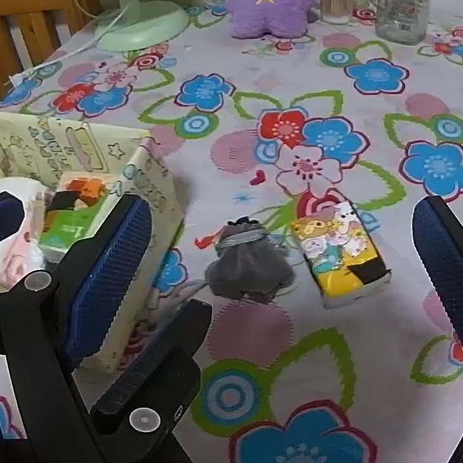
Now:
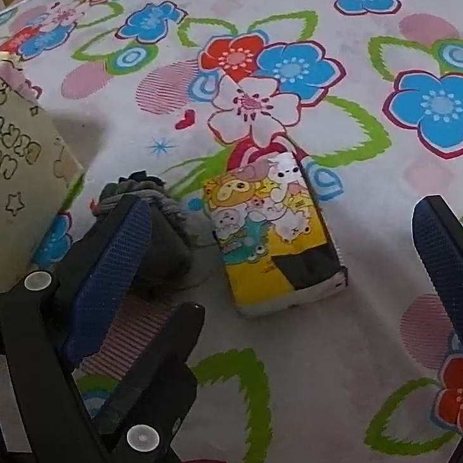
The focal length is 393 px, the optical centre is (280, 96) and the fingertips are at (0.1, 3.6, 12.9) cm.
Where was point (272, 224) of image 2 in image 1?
[343, 247]
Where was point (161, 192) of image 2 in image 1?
[264, 230]
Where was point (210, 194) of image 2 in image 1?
[298, 230]
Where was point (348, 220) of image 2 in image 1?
[385, 243]
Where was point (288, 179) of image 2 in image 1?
[349, 219]
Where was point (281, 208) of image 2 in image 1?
[347, 237]
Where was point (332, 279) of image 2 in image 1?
[383, 277]
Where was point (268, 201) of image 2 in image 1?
[337, 233]
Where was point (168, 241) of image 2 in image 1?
[280, 260]
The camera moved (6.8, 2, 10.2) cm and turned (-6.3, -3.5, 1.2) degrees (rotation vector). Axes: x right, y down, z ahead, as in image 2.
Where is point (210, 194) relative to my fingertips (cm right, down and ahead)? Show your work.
Same point in image 1: (298, 230)
Lens distortion: small
With the camera's turn undone = (298, 230) rotated by (6.3, 3.5, -1.2) degrees = (324, 183)
Disparity in x = 324 − 210 = 114 px
Pixels from centre = 324 − 280 = 44 px
Depth = (focal length × move right − pixels from centre × move ahead) / disparity = (393 × 6.8 − 44 × 10.2) / 114 = (2672.4 − 448.8) / 114 = 2223.6 / 114 = 19.5 cm
Right of the camera ≈ -3.6 cm
Down from the camera ≈ 5.0 cm
From the fingertips = (right, down, depth) − fingertips = (-3.6, 5.0, 19.5) − (0.1, 3.6, 12.9) = (-3.7, 1.4, 6.6) cm
Between the fingers? no
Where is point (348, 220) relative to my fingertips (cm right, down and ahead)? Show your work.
Same point in image 1: (385, 243)
Lens distortion: too large to triangulate
Depth by eye ≈ 19.6 cm
Right of the camera ≈ 3.5 cm
Down from the camera ≈ 6.5 cm
From the fingertips = (right, down, depth) − fingertips = (3.5, 6.5, 19.6) − (0.1, 3.6, 12.9) = (3.4, 2.9, 6.7) cm
Between the fingers? no
